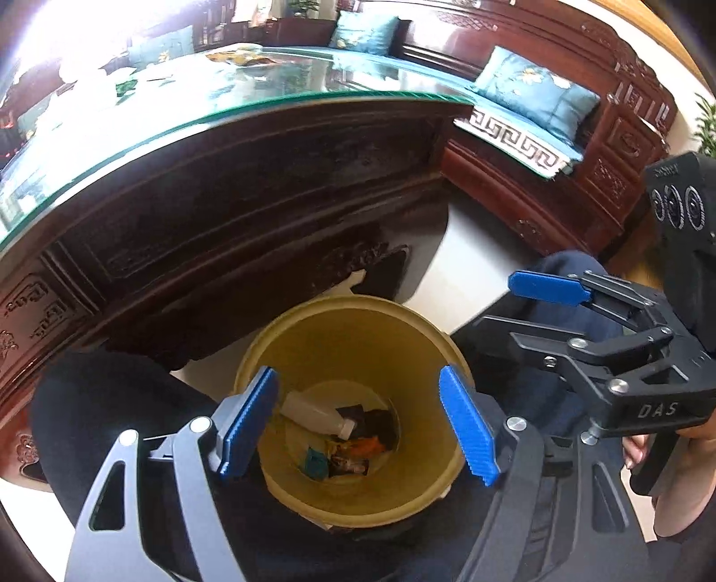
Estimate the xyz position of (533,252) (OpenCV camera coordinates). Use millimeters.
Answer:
(616, -164, 825)

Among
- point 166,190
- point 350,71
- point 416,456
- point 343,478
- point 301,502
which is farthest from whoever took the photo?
point 343,478

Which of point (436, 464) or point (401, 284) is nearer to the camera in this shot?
point (436, 464)

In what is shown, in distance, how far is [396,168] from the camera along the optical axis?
318mm

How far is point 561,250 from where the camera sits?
0.59 meters

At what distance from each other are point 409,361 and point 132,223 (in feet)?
1.28

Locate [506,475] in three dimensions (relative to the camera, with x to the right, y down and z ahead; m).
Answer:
(0.038, 0.046, 0.053)

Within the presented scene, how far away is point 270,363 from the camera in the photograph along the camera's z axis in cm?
33.9

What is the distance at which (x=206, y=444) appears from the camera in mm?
63

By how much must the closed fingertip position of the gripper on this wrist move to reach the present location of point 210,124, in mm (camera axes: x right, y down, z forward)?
(-96, -147, 1)

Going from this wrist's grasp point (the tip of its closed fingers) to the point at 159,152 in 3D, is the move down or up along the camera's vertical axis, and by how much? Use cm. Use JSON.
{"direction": "up", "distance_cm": 12.6}

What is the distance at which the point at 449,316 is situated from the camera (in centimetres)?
67.2

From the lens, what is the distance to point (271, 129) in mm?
165

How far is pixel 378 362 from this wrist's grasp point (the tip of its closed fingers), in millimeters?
345

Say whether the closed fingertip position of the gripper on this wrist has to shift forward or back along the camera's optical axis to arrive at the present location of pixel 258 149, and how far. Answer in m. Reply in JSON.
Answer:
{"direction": "forward", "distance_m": 0.051}

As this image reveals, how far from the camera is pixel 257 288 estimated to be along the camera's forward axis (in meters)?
0.29

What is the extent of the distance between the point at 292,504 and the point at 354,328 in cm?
25.4

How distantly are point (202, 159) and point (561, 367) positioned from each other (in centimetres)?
24.0

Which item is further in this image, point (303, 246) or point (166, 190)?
point (303, 246)

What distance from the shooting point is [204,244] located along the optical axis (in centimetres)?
21.7

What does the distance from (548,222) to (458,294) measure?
330mm

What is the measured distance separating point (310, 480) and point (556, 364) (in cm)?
45.7

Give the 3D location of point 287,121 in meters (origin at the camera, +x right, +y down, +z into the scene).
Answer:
(-0.053, -0.131, 0.168)

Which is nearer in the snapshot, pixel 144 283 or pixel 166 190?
pixel 166 190

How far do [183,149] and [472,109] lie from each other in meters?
0.34

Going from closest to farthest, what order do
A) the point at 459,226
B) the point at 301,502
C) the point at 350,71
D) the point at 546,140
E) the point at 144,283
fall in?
the point at 144,283 → the point at 301,502 → the point at 350,71 → the point at 546,140 → the point at 459,226

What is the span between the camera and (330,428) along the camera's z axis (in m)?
0.45
